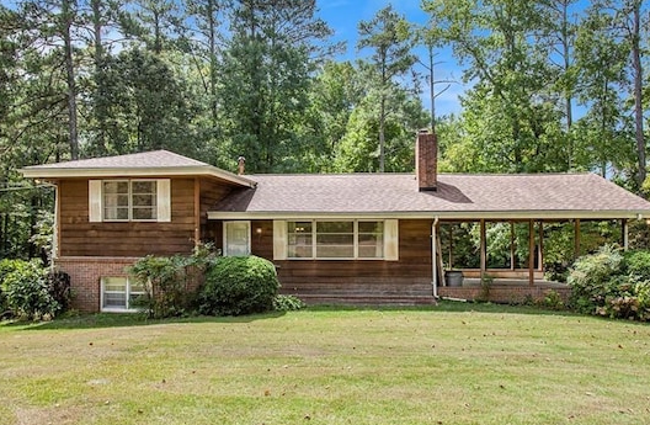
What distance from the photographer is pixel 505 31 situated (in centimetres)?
2296

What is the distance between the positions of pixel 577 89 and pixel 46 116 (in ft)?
77.4

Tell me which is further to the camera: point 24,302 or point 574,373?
point 24,302

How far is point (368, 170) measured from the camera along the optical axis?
2900 centimetres

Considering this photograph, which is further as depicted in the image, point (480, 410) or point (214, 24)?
point (214, 24)

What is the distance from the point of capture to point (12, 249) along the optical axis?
24530mm

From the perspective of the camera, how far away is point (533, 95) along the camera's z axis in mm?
22587

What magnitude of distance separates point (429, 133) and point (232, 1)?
17.2 metres

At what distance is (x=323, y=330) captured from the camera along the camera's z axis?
9.17m

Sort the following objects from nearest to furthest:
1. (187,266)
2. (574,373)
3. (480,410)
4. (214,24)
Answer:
1. (480,410)
2. (574,373)
3. (187,266)
4. (214,24)

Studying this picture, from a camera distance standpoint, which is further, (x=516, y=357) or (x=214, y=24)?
(x=214, y=24)

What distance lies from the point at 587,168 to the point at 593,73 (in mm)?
4175

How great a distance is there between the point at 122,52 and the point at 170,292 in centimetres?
1497

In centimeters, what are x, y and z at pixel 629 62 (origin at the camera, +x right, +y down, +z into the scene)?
(1350, -664, 2101)

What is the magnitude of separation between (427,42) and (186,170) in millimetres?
16831

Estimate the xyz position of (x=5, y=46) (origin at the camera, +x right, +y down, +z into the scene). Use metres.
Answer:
(-12.17, -6.33, 19.08)

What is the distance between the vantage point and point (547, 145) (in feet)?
72.4

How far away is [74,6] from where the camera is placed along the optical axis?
822 inches

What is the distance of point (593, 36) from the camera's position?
69.4 ft

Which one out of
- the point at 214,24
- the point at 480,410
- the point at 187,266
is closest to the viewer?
the point at 480,410

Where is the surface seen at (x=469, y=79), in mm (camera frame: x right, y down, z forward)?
(7284, -6671, 24134)

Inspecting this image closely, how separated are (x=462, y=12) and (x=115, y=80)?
16449mm

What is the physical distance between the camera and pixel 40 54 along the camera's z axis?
20198 mm
